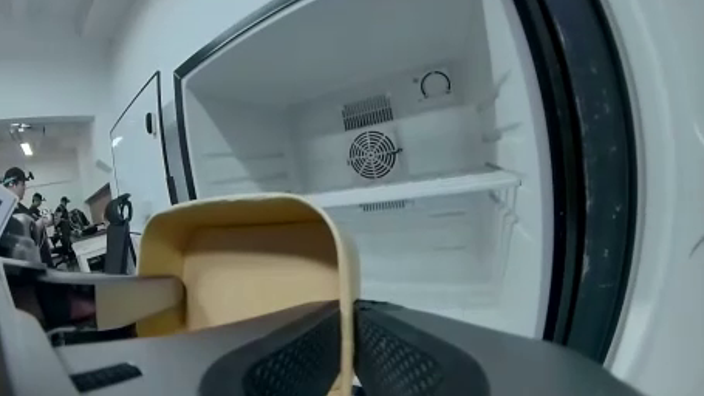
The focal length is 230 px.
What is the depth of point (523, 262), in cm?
18.0
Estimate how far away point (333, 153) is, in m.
0.426
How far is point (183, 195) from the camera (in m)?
1.002
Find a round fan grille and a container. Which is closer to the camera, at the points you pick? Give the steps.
Round fan grille: pixel (367, 153), depth ≈ 39.7 cm
Container: pixel (245, 273), depth ≈ 14.8 cm
Comparison: 14.8 < 39.7
Answer: container
